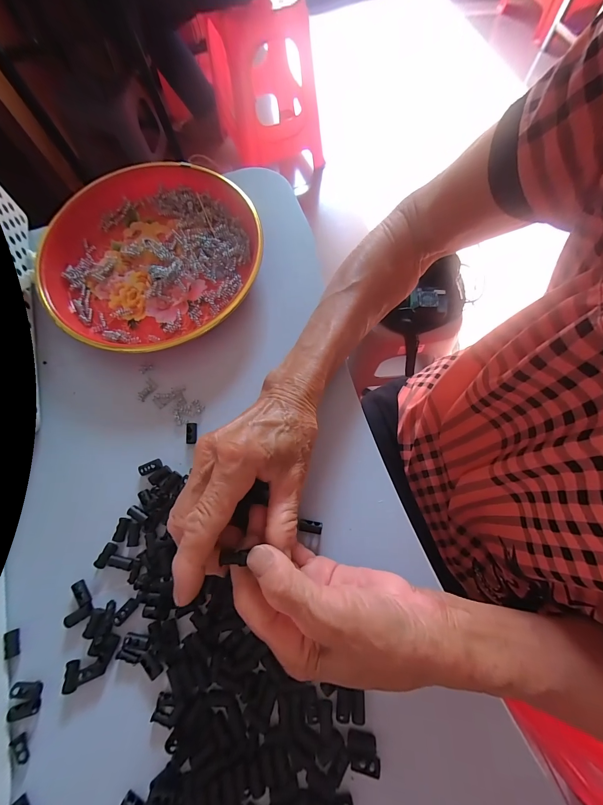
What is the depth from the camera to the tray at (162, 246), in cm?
32.5
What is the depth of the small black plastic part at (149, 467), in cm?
27.1
